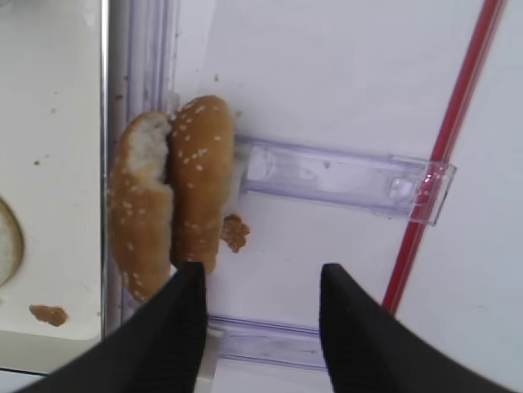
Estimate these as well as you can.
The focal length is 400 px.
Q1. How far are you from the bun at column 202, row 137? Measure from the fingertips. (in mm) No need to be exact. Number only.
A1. 70

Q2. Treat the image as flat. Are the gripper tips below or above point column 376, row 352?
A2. above

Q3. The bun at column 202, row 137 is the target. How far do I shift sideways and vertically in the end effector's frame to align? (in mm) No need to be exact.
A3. 24 left and 33 up

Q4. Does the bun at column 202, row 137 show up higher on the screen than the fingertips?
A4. yes

